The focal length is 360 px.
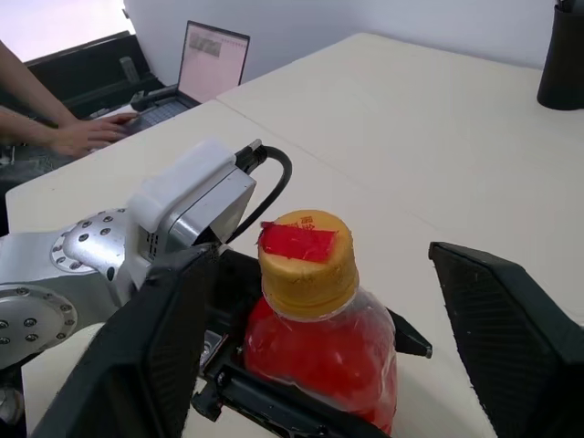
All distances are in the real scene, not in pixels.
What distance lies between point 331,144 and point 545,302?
0.43 metres

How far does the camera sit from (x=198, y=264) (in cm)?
8.6

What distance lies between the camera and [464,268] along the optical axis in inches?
3.37

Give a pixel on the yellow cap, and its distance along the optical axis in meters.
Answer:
[305,255], 0.103 meters

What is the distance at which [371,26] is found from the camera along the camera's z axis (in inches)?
30.03

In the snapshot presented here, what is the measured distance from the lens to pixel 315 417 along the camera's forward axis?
12.6 cm

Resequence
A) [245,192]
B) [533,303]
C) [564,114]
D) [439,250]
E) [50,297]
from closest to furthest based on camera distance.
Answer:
[533,303], [439,250], [245,192], [50,297], [564,114]

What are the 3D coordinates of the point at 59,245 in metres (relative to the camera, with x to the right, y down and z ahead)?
(-0.132, 0.014, 0.206)

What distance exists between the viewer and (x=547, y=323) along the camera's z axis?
63mm

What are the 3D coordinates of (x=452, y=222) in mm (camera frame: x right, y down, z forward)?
(156, 2, 347)

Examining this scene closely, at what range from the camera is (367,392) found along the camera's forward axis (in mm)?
126

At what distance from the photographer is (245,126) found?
0.56 m

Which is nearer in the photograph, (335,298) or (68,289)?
(335,298)

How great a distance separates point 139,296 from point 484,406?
76mm

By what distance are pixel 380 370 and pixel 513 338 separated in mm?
70

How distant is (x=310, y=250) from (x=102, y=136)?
2.804ft

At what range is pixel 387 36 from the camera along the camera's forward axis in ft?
2.44

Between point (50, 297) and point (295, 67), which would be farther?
point (295, 67)
